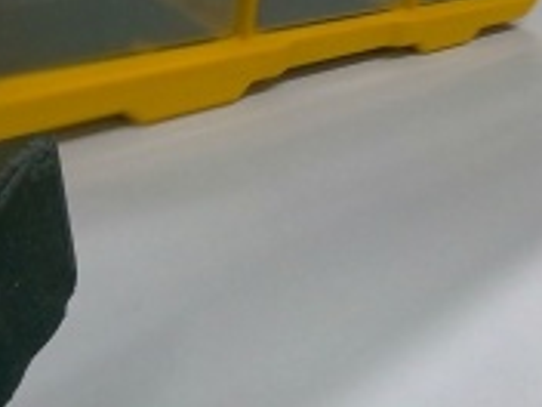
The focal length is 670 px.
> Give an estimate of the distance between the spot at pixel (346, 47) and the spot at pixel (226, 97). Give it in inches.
about 3.2 in
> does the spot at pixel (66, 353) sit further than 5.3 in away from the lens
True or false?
true
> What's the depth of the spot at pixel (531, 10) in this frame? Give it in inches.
about 19.9 in
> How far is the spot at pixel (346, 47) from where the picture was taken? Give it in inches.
about 13.8 in
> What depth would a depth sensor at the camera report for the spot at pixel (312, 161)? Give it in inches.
about 11.0 in
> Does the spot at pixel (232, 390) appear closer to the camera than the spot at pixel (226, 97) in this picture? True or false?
true
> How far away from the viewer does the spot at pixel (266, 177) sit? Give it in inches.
about 10.4 in
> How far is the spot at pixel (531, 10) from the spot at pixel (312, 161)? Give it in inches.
about 12.7 in
